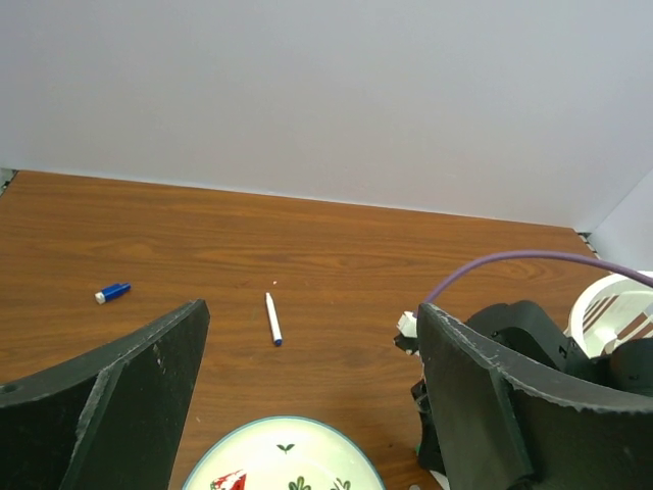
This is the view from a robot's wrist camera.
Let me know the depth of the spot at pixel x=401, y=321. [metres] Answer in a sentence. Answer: The spot at pixel x=401, y=321 sits about 0.397 meters away.
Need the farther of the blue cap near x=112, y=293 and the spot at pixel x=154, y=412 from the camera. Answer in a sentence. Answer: The blue cap near x=112, y=293 is more distant.
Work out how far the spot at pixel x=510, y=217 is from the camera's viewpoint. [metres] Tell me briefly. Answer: Looks like 0.872 meters.
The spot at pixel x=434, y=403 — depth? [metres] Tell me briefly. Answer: 0.125 meters from the camera.
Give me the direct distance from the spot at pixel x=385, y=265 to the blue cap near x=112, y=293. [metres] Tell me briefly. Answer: 0.403 meters
